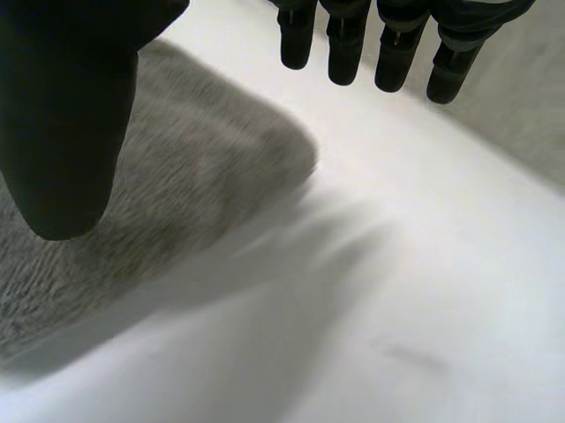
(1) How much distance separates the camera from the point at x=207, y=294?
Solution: 0.176 meters
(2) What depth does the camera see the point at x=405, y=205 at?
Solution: 0.321 meters
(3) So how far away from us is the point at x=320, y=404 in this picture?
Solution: 0.154 meters
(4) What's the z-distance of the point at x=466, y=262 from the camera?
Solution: 0.288 meters
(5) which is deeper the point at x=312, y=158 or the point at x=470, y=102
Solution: The point at x=470, y=102
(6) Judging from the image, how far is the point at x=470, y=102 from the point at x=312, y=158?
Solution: 0.418 meters
